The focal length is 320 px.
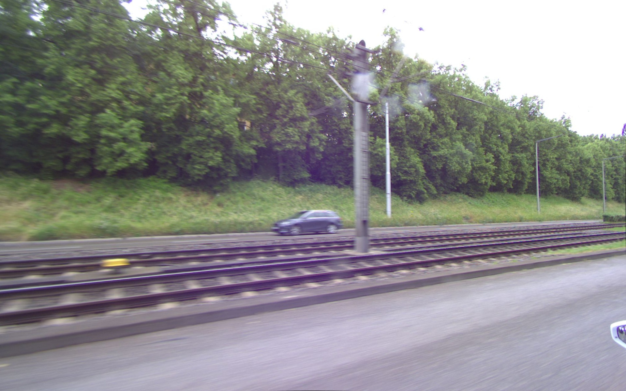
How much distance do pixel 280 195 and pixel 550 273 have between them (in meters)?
20.2

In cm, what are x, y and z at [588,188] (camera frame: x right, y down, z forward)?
(6111, -195, 7180)

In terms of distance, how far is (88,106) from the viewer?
18924 millimetres

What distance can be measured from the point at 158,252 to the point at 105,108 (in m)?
12.5

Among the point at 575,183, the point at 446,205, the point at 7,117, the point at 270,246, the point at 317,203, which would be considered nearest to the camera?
the point at 270,246

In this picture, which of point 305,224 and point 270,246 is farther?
point 305,224

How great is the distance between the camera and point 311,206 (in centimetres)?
2538

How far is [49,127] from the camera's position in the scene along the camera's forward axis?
1744 cm

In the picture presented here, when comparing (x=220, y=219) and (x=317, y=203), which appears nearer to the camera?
(x=220, y=219)

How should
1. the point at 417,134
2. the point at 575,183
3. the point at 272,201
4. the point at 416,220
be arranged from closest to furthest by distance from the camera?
1. the point at 272,201
2. the point at 416,220
3. the point at 417,134
4. the point at 575,183

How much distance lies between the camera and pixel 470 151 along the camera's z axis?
4179 cm

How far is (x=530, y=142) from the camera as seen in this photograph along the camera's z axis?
163ft

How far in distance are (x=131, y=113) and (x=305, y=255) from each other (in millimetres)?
16334

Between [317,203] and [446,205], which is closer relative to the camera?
[317,203]

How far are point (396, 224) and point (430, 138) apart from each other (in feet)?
50.3

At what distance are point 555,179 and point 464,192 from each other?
24.3 meters

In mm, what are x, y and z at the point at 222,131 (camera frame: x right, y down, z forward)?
(-6784, -4674, 23461)

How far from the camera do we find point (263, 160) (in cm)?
3621

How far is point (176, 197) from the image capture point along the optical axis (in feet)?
67.4

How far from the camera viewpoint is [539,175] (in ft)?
177

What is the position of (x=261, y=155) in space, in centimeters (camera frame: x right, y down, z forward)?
(-699, -528, 4187)

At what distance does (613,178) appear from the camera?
250 ft

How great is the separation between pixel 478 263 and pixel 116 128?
19.5 metres
